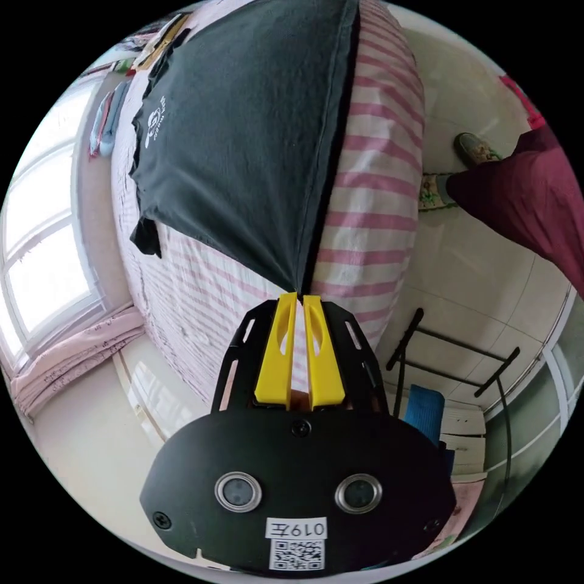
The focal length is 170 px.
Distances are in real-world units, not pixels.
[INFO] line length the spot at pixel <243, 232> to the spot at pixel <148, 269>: 28.9 inches
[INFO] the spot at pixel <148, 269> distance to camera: 24.4 inches
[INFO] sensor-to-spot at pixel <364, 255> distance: 6.6 inches
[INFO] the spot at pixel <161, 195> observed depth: 11.9 inches
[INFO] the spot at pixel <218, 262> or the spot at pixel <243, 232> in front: The spot at pixel <243, 232>
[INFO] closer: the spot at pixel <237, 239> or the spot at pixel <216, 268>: The spot at pixel <237, 239>
